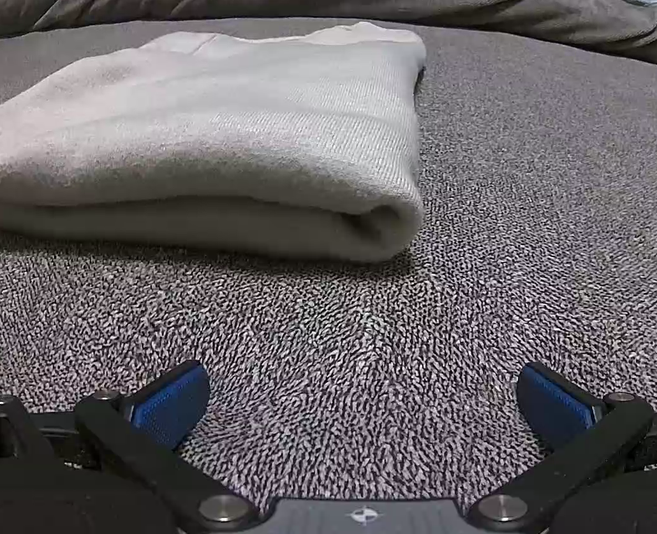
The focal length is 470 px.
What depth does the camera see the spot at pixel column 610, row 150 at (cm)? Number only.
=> 28.3
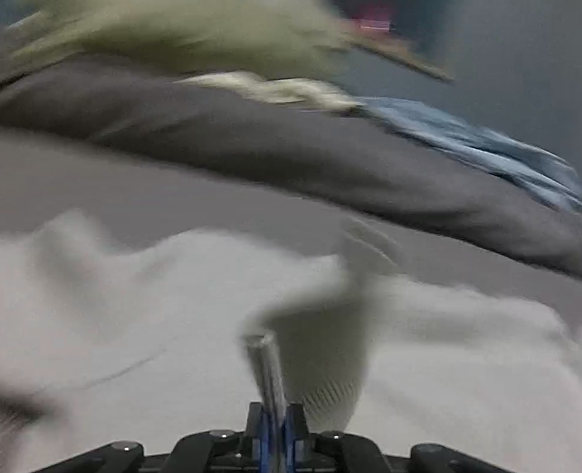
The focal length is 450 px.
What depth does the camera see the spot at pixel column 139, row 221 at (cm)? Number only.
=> 43.6
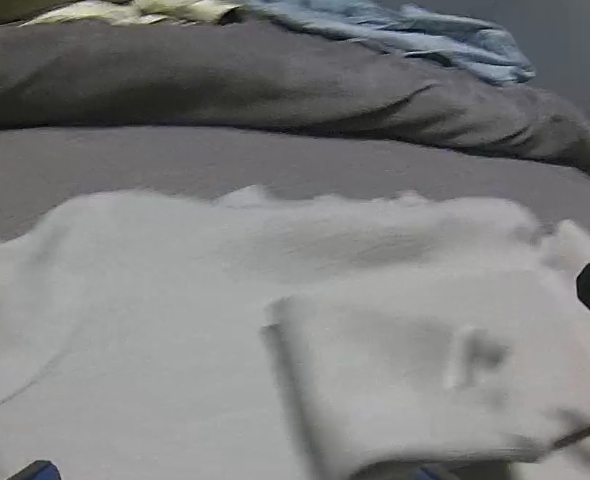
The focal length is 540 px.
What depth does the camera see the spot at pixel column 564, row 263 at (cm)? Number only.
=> 44.8
